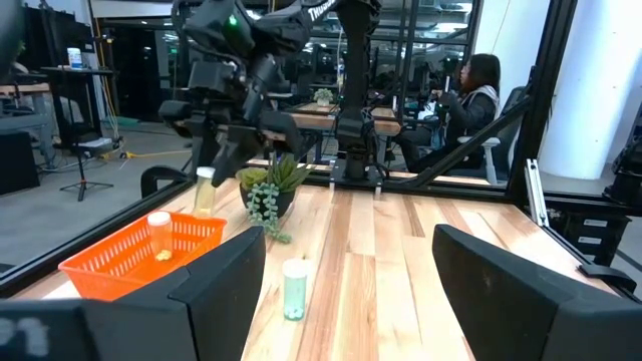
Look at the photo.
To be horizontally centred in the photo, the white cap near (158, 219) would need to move right.
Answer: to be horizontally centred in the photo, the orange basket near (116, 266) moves right.
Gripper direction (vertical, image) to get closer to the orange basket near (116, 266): down.
